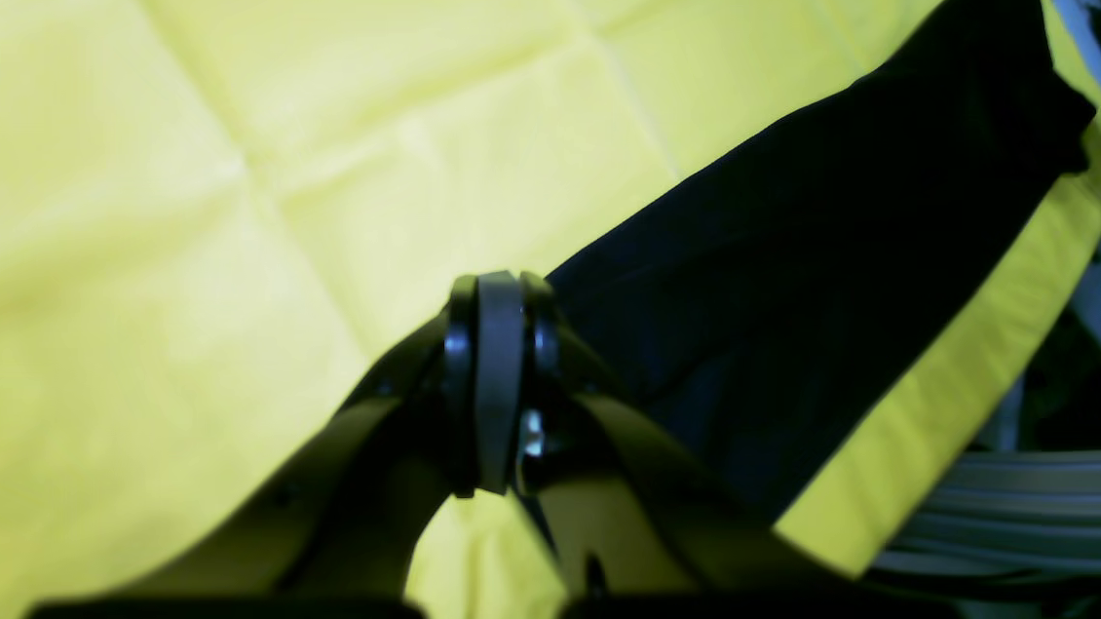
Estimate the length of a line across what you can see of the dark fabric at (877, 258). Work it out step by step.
Physical size ~ 19.1 cm
Opposite edges: (781, 120), (933, 338)
Size in pixels = sqrt((933 - 781)**2 + (338 - 120)**2) = 266 px
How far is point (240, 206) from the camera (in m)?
0.256
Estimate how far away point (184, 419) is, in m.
0.233
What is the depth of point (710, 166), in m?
0.341
